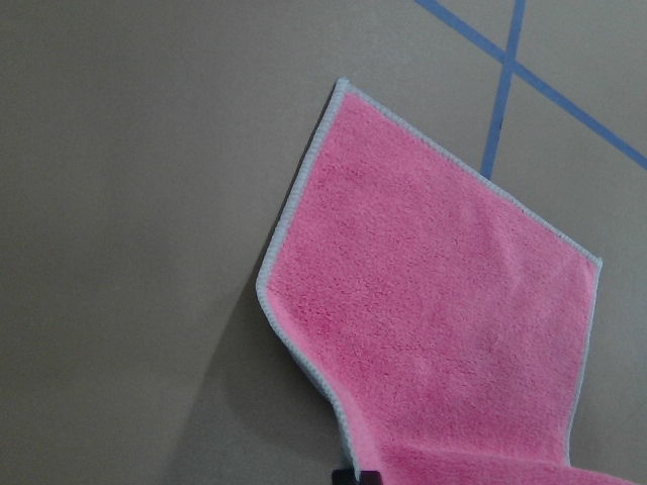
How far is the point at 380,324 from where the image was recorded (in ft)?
0.847

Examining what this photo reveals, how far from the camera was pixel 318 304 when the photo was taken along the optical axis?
0.796 feet

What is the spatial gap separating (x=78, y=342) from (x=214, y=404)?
0.215 ft

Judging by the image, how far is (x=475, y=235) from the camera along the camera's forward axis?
0.294 metres

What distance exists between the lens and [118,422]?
0.199 m

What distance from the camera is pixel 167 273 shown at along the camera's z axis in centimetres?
21.3

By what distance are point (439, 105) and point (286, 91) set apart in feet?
0.339

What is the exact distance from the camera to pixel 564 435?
31.7 cm

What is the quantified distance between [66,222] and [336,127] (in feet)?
0.463

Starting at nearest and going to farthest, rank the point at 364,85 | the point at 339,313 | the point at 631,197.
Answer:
the point at 339,313 → the point at 364,85 → the point at 631,197

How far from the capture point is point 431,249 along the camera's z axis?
27.9 cm

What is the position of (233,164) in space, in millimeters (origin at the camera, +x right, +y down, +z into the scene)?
(-45, -40, 232)

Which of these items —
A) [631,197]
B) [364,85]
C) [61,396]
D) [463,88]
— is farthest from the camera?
[631,197]

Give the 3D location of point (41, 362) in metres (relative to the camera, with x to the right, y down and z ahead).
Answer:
(-0.114, 0.048, 0.189)

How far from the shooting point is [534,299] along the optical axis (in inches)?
12.37

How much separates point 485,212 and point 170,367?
0.682ft

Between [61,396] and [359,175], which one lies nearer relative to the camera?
[61,396]

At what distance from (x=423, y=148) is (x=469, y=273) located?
82 mm

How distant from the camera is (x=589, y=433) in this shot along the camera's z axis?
333mm

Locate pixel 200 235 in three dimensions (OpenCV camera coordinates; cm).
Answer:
(-5.8, -0.4, 22.2)

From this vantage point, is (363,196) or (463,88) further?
(463,88)

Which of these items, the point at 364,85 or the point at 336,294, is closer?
the point at 336,294

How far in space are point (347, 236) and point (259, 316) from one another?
64 mm
